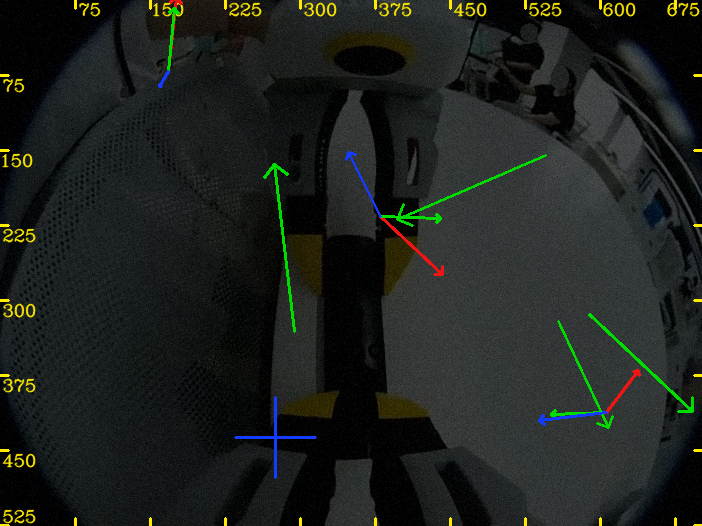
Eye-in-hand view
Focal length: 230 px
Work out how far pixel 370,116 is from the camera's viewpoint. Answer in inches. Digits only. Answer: 4.1
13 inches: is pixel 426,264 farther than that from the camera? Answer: No.
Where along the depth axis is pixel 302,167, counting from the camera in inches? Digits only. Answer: 4.3
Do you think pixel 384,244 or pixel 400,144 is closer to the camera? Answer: pixel 400,144
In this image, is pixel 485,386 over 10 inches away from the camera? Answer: No.
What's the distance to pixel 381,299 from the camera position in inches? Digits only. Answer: 6.4
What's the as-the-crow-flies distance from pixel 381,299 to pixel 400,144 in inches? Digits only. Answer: 4.1
